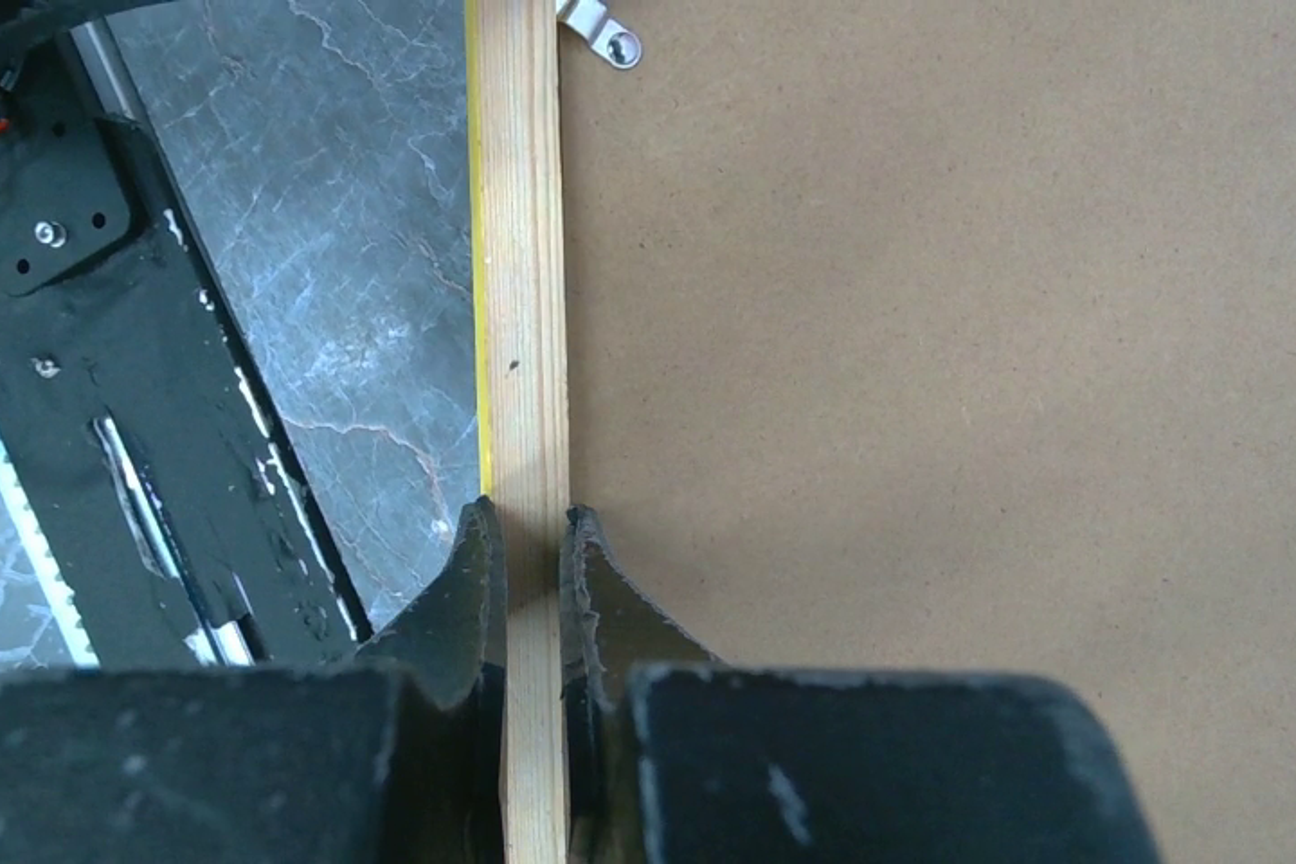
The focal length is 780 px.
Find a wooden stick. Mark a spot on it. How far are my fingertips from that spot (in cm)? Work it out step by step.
Where the fingertips would meet: pixel (540, 522), depth ≈ 15.0 cm
Wooden stick: pixel (539, 459), depth ≈ 14.1 cm
Forward = object depth - fingertip depth = 14.1 - 15.0 = -0.9 cm
Right of the fingertips ≈ 0.0 cm
Down from the fingertips ≈ -1.2 cm
Total distance = √(forward² + right² + down²) = √((-0.9)² + 0.0² + (-1.2)²) = 1.5 cm
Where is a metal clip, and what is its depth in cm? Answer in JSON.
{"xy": [623, 53], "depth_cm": 16.5}
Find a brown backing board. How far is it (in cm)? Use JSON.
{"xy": [942, 215], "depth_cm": 16.9}
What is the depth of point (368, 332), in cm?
29.5
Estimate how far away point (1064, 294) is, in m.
0.171
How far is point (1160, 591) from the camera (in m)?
0.178
